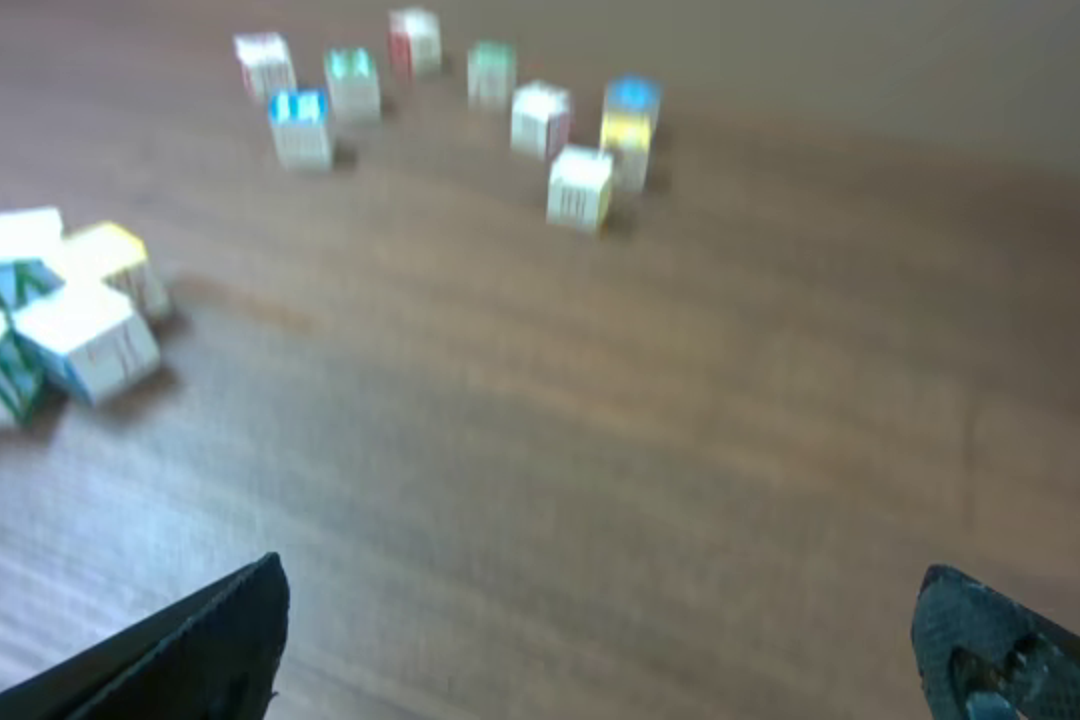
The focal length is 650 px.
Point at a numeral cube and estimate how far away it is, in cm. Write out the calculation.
Location: (543, 101)
Edge pixels: (542, 83), (542, 157)
Apparent span = 157 − 83 = 74 px
True span ≈ 4.9 cm
Distance from the camera = focal length × true span ÷ apparent span = 650 × 4.9 ÷ 74 = 43.0 cm
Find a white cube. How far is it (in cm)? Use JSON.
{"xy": [15, 237], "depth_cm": 27.4}
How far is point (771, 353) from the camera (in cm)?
30.9
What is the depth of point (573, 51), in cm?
56.9
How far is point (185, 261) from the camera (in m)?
0.32
